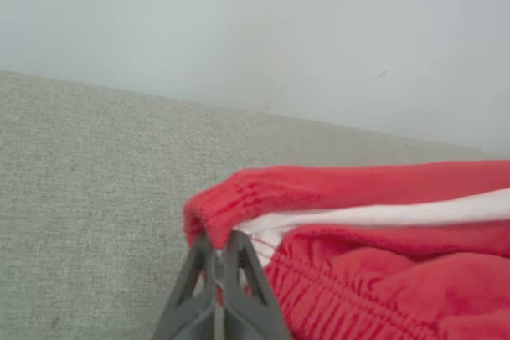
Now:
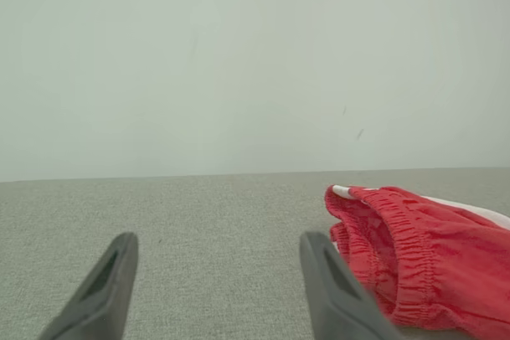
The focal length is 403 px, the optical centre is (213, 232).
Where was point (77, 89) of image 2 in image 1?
out of view
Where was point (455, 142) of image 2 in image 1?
[478, 125]
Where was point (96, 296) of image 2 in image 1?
on the gripper
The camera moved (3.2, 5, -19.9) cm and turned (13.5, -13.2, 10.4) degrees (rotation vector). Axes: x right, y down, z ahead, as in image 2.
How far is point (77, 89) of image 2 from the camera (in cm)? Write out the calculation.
Match in image 1: out of view, so can't triangulate
Depth ≈ 55.0 cm
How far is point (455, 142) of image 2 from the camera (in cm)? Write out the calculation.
Match in image 1: (478, 125)
Lens distortion: small
Without the rotation = (478, 125) rotated by (-13.5, 13.2, -10.4) degrees = (596, 150)
Disparity in x = 596 − 455 = 141 px
Pixels from centre = 596 − 213 = 383 px
Depth = (focal length × move right − pixels from centre × move ahead) / disparity = (403 × 3.2 − 383 × (-19.9)) / 141 = (1289.6 − (-7621.7)) / 141 = 8911.3 / 141 = 63.2 cm
